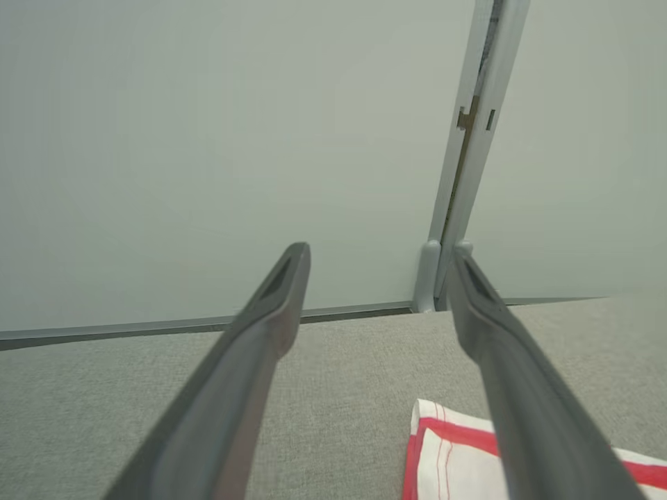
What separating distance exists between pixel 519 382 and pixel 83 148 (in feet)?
2.049

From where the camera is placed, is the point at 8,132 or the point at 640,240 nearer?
the point at 8,132

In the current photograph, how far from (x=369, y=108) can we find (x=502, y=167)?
0.264m

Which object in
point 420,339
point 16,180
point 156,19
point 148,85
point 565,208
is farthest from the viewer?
point 565,208

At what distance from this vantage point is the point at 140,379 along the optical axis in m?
0.260

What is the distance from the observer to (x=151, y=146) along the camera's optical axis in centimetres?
51.8

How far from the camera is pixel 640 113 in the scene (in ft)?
1.745

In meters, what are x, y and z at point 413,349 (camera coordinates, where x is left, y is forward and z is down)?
(-0.069, 0.291, 0.087)

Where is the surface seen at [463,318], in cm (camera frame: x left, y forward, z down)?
(-3.3, 8.3, 1.7)

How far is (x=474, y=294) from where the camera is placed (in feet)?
0.268

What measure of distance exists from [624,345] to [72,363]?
19.01 inches

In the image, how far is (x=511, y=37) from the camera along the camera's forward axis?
472 millimetres

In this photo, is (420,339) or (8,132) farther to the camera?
(8,132)

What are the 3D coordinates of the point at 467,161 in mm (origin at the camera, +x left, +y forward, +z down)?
(-236, 572, -157)

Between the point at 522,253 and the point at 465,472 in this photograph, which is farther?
the point at 522,253

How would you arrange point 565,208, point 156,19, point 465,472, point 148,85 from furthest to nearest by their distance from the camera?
point 565,208
point 148,85
point 156,19
point 465,472

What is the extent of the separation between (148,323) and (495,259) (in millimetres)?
708

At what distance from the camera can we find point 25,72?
17.78 inches

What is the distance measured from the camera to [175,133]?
0.512 m

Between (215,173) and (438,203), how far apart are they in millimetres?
386

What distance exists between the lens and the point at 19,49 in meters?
0.437

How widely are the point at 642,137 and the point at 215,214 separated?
0.784m

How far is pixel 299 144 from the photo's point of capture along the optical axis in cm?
53.5
